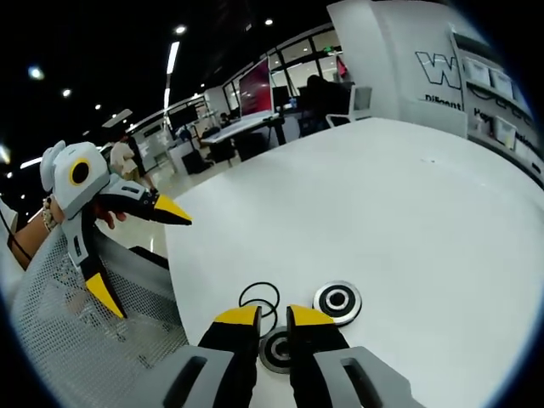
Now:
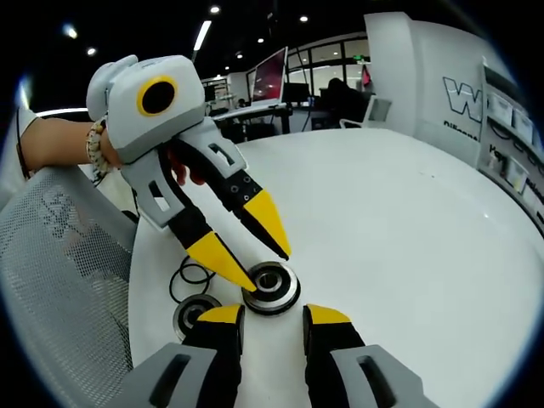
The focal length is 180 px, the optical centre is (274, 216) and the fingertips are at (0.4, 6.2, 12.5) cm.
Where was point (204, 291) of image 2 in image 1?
[275, 322]
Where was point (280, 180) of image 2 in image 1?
[286, 192]
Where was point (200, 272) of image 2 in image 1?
[262, 304]
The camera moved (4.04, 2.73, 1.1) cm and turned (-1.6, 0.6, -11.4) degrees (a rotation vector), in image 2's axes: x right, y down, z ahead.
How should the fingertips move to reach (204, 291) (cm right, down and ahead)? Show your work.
In image 1: (275, 322)
Lens distortion: too large to triangulate
Depth by eye ≈ 13.8 cm
Right of the camera ≈ -6.0 cm
Down from the camera ≈ 6.6 cm
Offset = (right, down, depth) − fingertips = (-6.0, 6.6, 13.8) − (0.4, 6.2, 12.5) = (-6.4, 0.4, 1.3) cm
Would the fingertips close on that exact spot? no
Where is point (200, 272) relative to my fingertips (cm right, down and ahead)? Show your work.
In image 1: (262, 304)
Lens distortion: too large to triangulate
Depth by eye ≈ 15.8 cm
Right of the camera ≈ -7.2 cm
Down from the camera ≈ 5.4 cm
Offset = (right, down, depth) − fingertips = (-7.2, 5.4, 15.8) − (0.4, 6.2, 12.5) = (-7.6, -0.8, 3.3) cm
Would the fingertips close on that exact spot? no
